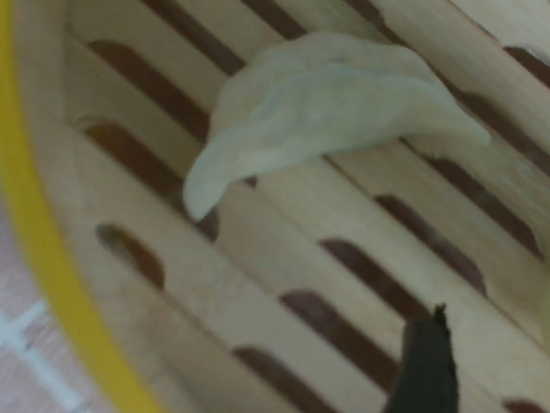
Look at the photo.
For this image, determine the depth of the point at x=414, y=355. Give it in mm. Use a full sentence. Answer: The point at x=414, y=355 appears at a camera distance of 105 mm.
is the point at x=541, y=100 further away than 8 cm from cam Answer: Yes.
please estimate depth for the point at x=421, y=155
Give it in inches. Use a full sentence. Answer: Relative to the camera, the point at x=421, y=155 sits at a depth of 7.3 in.
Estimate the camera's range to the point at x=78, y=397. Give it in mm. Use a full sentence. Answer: Looking through the camera, the point at x=78, y=397 is about 216 mm away.
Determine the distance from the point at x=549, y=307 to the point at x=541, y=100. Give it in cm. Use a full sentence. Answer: The segment joining the point at x=549, y=307 and the point at x=541, y=100 has a length of 4.5 cm.
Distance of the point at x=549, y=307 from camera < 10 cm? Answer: No.
